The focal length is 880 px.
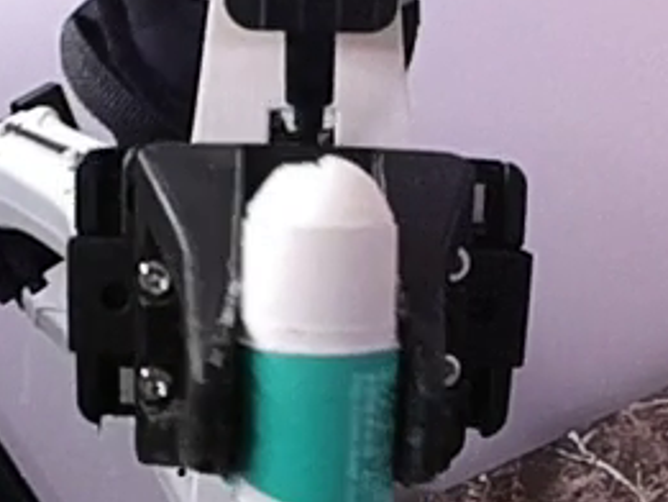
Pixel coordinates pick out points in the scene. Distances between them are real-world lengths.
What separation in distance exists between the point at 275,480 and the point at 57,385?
2.200ft

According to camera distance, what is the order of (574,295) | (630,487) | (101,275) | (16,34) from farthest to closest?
(574,295) > (16,34) > (630,487) > (101,275)

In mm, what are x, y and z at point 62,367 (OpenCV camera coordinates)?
(-233, 100, 727)

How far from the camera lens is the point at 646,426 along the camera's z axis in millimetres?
673

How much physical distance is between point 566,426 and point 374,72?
60.8 cm

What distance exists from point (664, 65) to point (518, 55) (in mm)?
128

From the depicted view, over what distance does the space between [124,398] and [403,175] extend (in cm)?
7.8

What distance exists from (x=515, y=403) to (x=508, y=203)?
572 millimetres

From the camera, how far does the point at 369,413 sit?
110mm

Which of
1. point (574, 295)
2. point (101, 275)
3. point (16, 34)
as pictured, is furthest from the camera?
point (574, 295)

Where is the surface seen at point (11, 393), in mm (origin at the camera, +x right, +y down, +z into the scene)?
(-284, 124, 732)

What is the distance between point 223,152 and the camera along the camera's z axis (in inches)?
6.76

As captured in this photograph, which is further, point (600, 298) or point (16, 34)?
point (600, 298)

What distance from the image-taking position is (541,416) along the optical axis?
74.0 cm

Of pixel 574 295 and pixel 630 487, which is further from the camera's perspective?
pixel 574 295

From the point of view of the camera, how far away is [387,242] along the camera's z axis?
0.115m

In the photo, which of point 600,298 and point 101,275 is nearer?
point 101,275

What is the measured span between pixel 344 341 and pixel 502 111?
61.3 centimetres

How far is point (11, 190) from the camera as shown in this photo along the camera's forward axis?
428 mm

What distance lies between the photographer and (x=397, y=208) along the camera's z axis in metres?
0.152

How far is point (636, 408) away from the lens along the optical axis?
70.6cm

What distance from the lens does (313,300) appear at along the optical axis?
4.27 inches

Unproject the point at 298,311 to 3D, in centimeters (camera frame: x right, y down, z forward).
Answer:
(-0.4, 0.7, 10.8)
